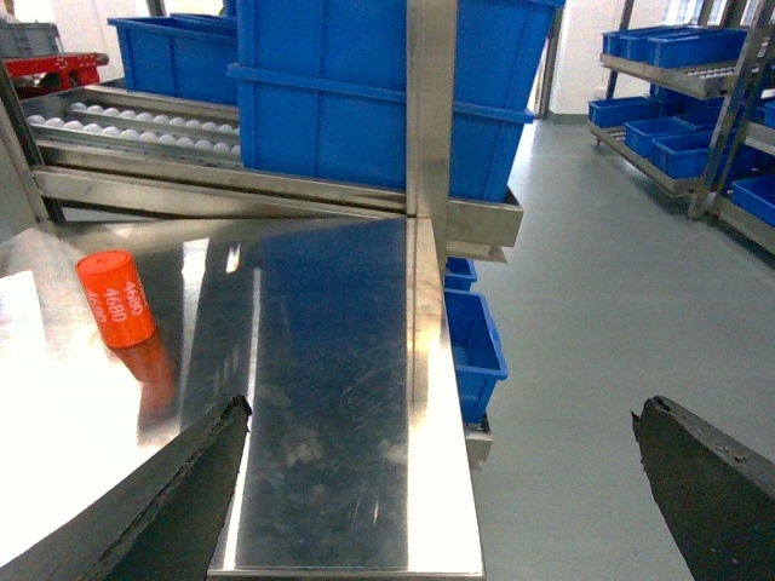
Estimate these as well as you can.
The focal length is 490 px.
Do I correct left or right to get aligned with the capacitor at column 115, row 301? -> left
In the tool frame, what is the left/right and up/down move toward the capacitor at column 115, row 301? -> 10.7 inches left, 6.0 inches down
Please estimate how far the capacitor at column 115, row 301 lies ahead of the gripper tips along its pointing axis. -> around 11.9 inches
